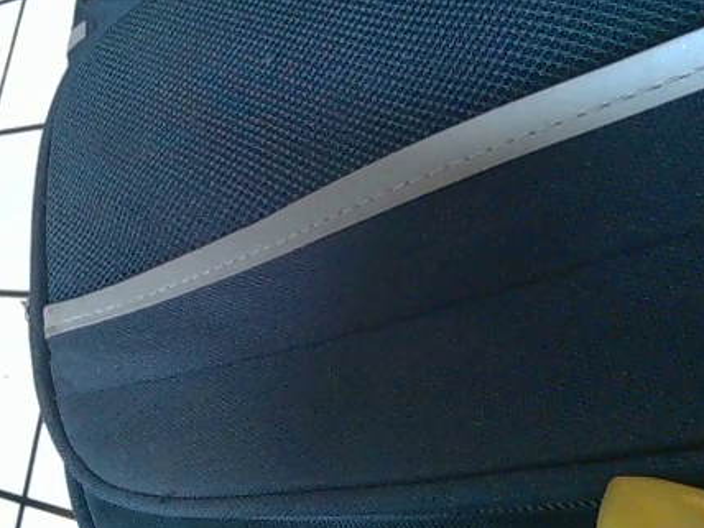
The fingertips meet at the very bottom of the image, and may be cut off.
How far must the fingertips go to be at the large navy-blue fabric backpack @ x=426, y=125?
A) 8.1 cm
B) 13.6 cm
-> A
